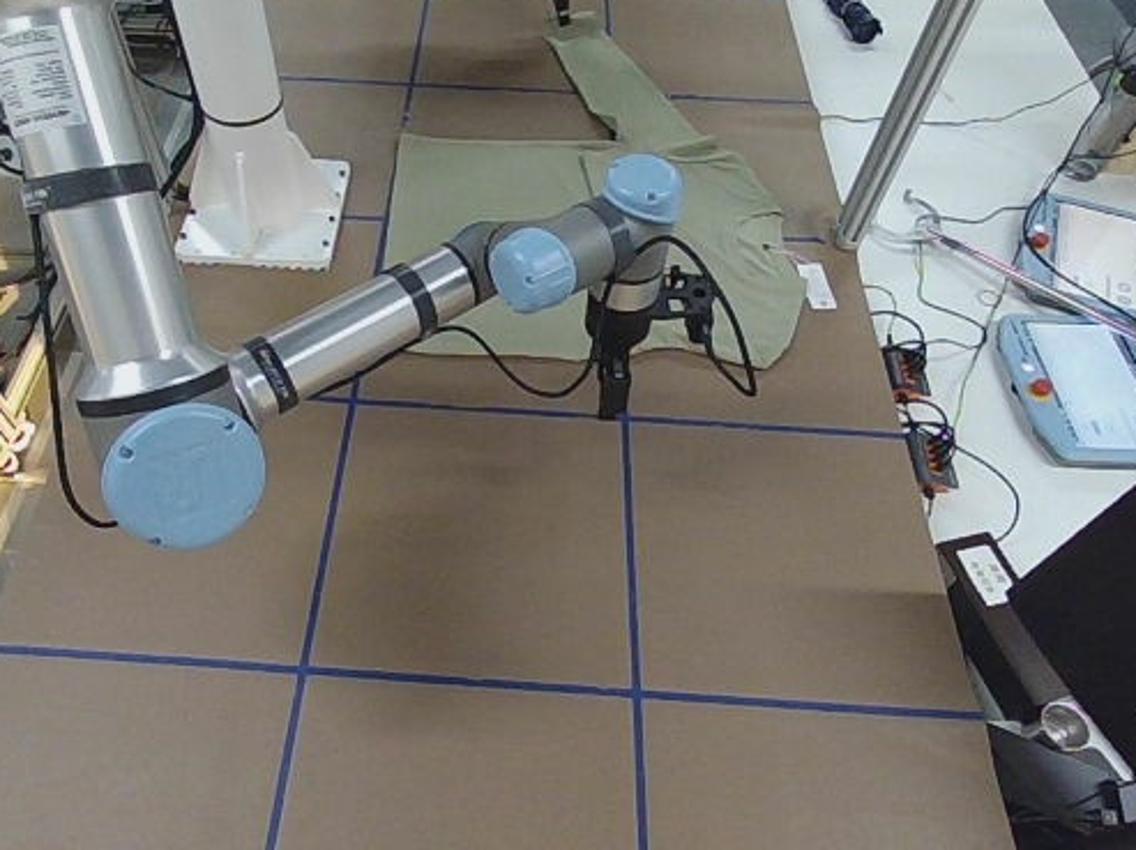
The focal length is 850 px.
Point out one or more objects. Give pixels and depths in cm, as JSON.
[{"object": "grey water bottle", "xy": [1132, 90], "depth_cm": 159.0}, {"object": "dark blue folded cloth", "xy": [851, 12], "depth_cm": 200.1}, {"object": "white paper hang tag", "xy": [819, 289], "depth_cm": 138.7}, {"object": "metal cane rod", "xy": [925, 222], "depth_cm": 162.5}]
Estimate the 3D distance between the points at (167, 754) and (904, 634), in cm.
88.9
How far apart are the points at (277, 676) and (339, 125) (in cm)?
107.1
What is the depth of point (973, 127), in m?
1.802
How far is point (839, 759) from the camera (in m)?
0.960
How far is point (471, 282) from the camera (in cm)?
87.7
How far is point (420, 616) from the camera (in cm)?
106.0
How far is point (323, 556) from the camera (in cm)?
110.7
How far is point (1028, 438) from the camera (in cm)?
133.7
